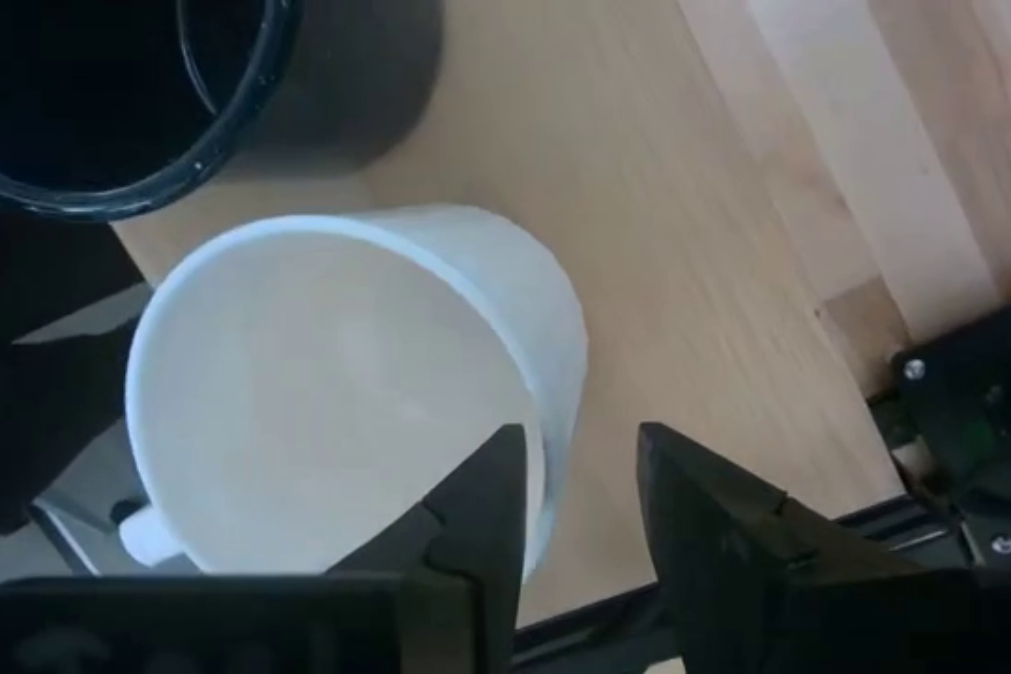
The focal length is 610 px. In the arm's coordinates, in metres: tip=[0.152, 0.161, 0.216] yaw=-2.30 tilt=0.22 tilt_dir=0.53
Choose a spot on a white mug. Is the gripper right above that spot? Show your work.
White mug: pixel (261, 422)
Going straight down, the gripper lands at: (614, 321)
Gap right in the picture ≈ -0.081 m
Gap up in the picture ≈ -0.012 m
Picture right, in the arm's axes = (cos(yaw), sin(yaw)) = (cos(-2.30), sin(-2.30)) = (-0.666, -0.746)
Picture up, in the arm's axes = (-sin(yaw), cos(yaw)) = (0.746, -0.666)
Move = gap right × picture right + gap up × picture up = -0.081 × (-0.666, -0.746) + (-0.012) × (0.746, -0.666) = (0.045, 0.068) m
Goal = tip + move = (0.152, 0.161) + (0.045, 0.068) = (0.197, 0.229) m
Distance to move = √(0.045² + 0.068²) = 0.082 m
Lined up (within 0.02 m)? 0.082 ≥ 0.02, so no
